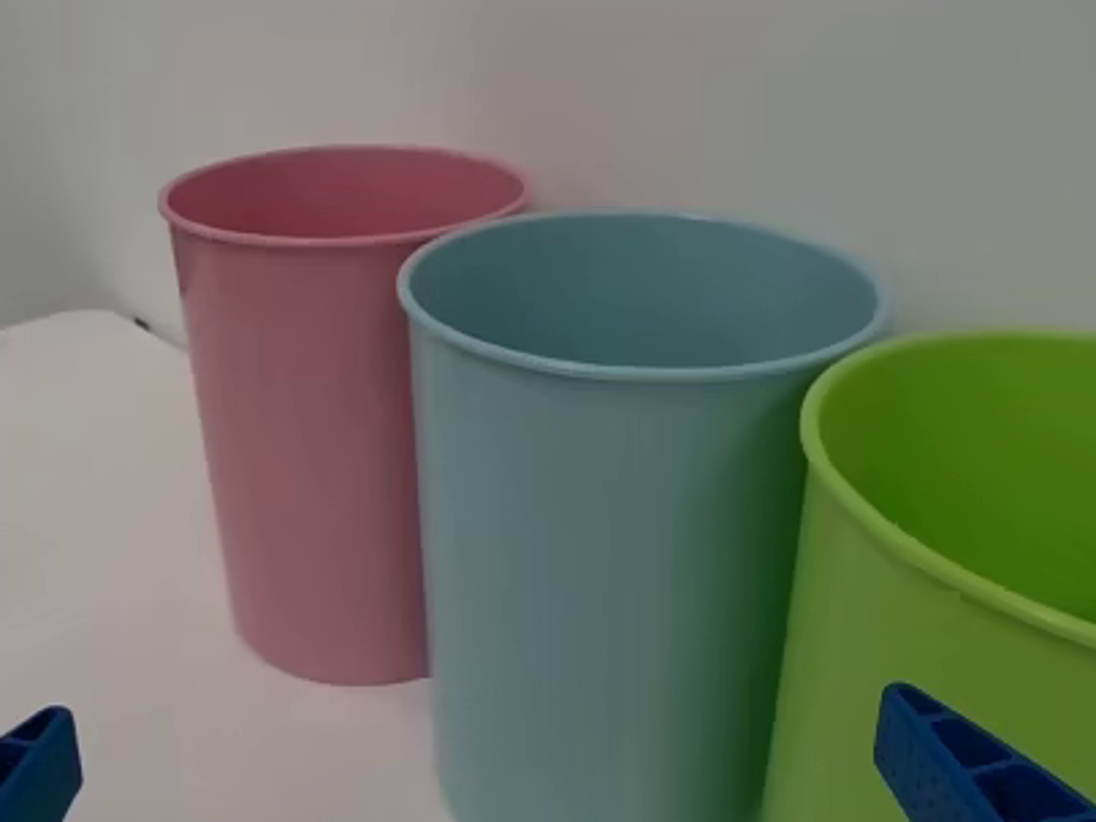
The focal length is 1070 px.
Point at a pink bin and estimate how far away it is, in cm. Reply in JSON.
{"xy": [313, 402], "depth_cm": 43.6}
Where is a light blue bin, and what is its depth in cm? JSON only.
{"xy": [617, 554], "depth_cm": 32.6}
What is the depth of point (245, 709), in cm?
49.6
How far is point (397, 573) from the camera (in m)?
0.479
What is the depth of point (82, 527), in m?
0.636
